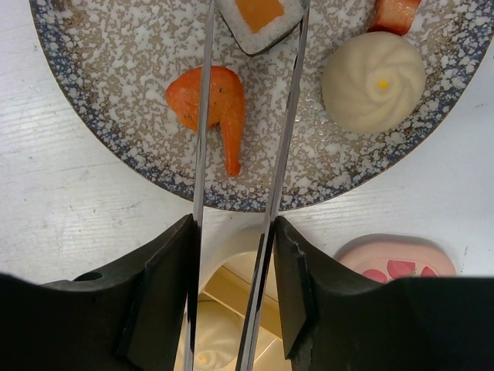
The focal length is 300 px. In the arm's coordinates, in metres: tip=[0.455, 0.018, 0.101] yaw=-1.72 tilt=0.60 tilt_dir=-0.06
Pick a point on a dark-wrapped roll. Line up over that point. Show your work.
Dark-wrapped roll: at (258, 19)
Going straight down, the gripper lands at: (244, 184)
Error right in the image ~ 0.008 m
Error up in the image ~ 0.103 m
Image right, in the arm's axes = (cos(yaw), sin(yaw)) = (cos(-1.72), sin(-1.72)) = (-0.149, -0.989)
Image up, in the arm's axes = (-sin(yaw), cos(yaw)) = (0.989, -0.149)
Move = error right * image right + error up * image up = 0.008 * (-0.149, -0.989) + 0.103 * (0.989, -0.149) = (0.101, -0.023) m
Target = tip + move = (0.455, 0.018) + (0.101, -0.023) = (0.556, -0.005) m
Distance to move = sqrt(0.101**2 + (-0.023)**2) = 0.104 m
Lined up before the move (within 0.02 m)? 0.104 >= 0.02, so no
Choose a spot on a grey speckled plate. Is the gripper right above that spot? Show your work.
Grey speckled plate: at (100, 69)
Going straight down, the gripper lands at: (244, 184)
Error right in the image ~ -0.095 m
Error up in the image ~ 0.077 m
Image right, in the arm's axes = (cos(yaw), sin(yaw)) = (cos(-1.72), sin(-1.72)) = (-0.149, -0.989)
Image up, in the arm's axes = (-sin(yaw), cos(yaw)) = (0.989, -0.149)
Move = error right * image right + error up * image up = -0.095 * (-0.149, -0.989) + 0.077 * (0.989, -0.149) = (0.090, 0.082) m
Target = tip + move = (0.455, 0.018) + (0.090, 0.082) = (0.545, 0.100) m
Distance to move = sqrt(0.090**2 + 0.082**2) = 0.122 m
Lined up (within 0.02 m)? 0.122 >= 0.02, so no
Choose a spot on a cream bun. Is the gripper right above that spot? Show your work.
Cream bun: at (373, 81)
Going straight down, the gripper lands at: (244, 184)
Error right in the image ~ 0.071 m
Error up in the image ~ 0.069 m
Image right, in the arm's axes = (cos(yaw), sin(yaw)) = (cos(-1.72), sin(-1.72)) = (-0.149, -0.989)
Image up, in the arm's axes = (-sin(yaw), cos(yaw)) = (0.989, -0.149)
Move = error right * image right + error up * image up = 0.071 * (-0.149, -0.989) + 0.069 * (0.989, -0.149) = (0.058, -0.080) m
Target = tip + move = (0.455, 0.018) + (0.058, -0.080) = (0.513, -0.062) m
Distance to move = sqrt(0.058**2 + (-0.080)**2) = 0.099 m
Lined up (within 0.02 m)? 0.099 >= 0.02, so no
